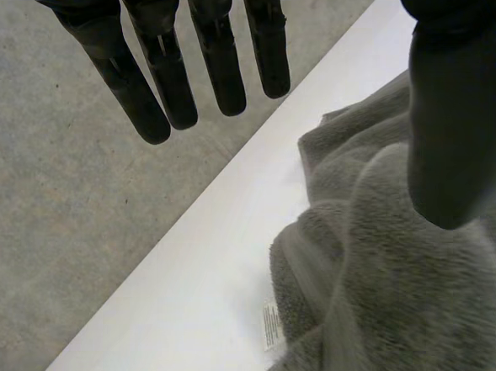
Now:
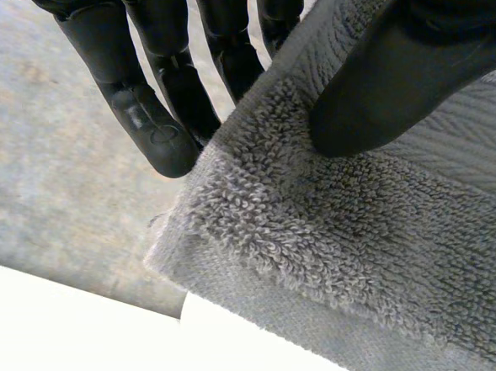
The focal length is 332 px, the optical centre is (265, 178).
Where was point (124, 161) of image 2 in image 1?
[21, 204]
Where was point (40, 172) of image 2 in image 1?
out of view
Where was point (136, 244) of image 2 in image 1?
[1, 300]
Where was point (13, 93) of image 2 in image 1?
out of view
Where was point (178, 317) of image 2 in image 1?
out of view
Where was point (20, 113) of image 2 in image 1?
out of view
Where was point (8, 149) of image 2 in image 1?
out of view
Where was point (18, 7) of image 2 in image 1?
out of view
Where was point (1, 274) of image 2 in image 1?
out of view
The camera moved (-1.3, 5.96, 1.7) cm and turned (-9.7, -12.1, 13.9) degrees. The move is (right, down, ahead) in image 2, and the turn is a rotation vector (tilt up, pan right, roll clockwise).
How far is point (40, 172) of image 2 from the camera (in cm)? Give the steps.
In image 1: out of view, so can't triangulate
Depth ~ 56.7 cm
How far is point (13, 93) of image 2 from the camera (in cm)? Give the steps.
In image 1: out of view, so can't triangulate
Depth ~ 53.8 cm
